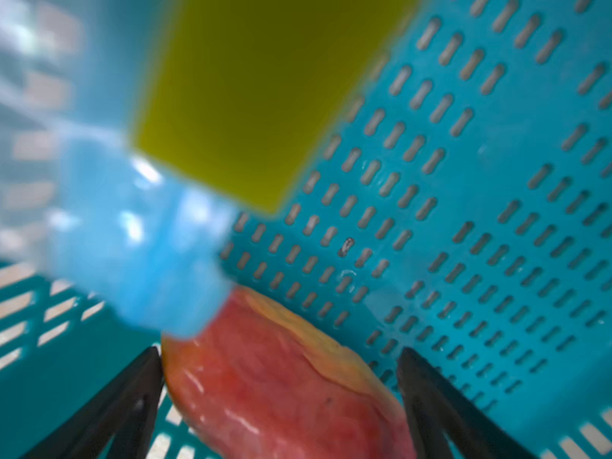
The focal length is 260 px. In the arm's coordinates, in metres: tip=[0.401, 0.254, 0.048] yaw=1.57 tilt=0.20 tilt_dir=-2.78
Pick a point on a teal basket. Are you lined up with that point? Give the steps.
Teal basket: pixel (463, 238)
Going straight down, the gripper lands at: (284, 366)
Error right in the image ≈ 0.071 m
Error up in the image ≈ 0.040 m
Image right, in the arm's axes = (cos(yaw), sin(yaw)) = (cos(1.57), sin(1.57)) = (0.001, 1.000)
Image up, in the arm's axes = (-sin(yaw), cos(yaw)) = (-1.000, 0.001)
Move = error right · image right + error up · image up = 0.071 · (0.001, 1.000) + 0.040 · (-1.000, 0.001) = (-0.040, 0.071) m
Target = tip + move = (0.401, 0.254) + (-0.040, 0.071) = (0.361, 0.325) m
Length of the move = √((-0.040)² + 0.071²) = 0.081 m
Lined up (within 0.02 m)? 0.081 ≥ 0.02, so no
